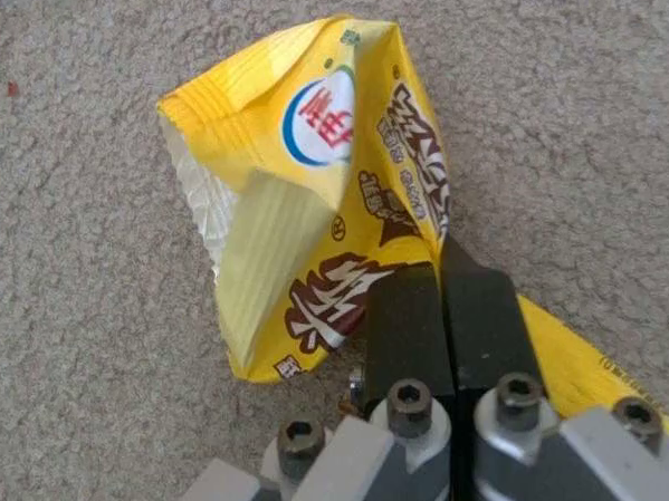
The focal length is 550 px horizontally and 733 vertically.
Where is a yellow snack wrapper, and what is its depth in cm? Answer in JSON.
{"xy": [308, 152], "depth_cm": 10.3}
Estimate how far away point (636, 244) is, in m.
0.13
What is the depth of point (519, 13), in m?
0.14
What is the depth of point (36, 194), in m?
0.14
